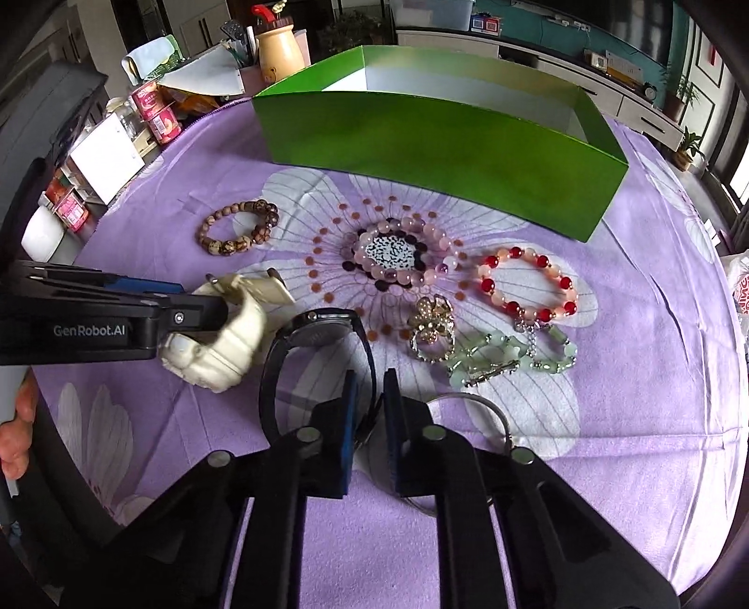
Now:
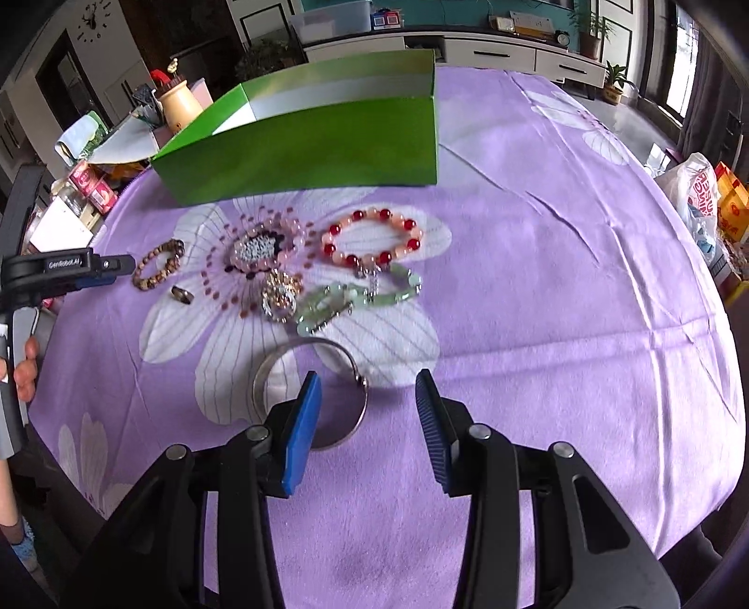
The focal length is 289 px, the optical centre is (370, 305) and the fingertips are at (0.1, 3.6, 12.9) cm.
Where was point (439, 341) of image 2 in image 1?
[580, 419]
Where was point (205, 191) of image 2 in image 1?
[310, 154]
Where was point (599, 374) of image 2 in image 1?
[670, 466]
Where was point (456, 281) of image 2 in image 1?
[599, 359]
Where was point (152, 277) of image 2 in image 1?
[230, 242]
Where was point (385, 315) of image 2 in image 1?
[540, 382]
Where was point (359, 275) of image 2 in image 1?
[518, 327]
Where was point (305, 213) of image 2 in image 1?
[453, 226]
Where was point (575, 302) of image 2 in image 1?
[670, 398]
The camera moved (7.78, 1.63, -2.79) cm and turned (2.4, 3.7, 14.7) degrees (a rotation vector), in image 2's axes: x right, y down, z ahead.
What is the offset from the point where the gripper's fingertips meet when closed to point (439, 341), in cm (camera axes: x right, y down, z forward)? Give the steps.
Same point in image 1: (580, 419)
Lens distortion: too large to triangulate
Estimated depth ≈ 14.3 cm
Right of the camera = (x − centre x) × depth / focal length = (439 − 370) × 14.3 / 289 = 3.4 cm
Down from the camera = (y − centre y) × depth / focal length = (341 − 305) × 14.3 / 289 = 1.8 cm
Offset = (right, down, depth) − fingertips = (3.4, 1.8, 14.3) − (0.1, 3.6, 12.9) = (3.3, -1.8, 1.4) cm
Would the fingertips close on that exact spot? no
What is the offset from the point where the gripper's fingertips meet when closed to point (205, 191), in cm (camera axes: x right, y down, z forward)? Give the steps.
Same point in image 1: (310, 154)
Lens distortion: too large to triangulate
Estimated depth ≈ 23.8 cm
Right of the camera ≈ -16.4 cm
Down from the camera ≈ -11.3 cm
Offset = (right, down, depth) − fingertips = (-16.4, -11.3, 23.8) − (0.1, 3.6, 12.9) = (-16.5, -14.9, 10.9) cm
Would the fingertips close on that exact spot? no
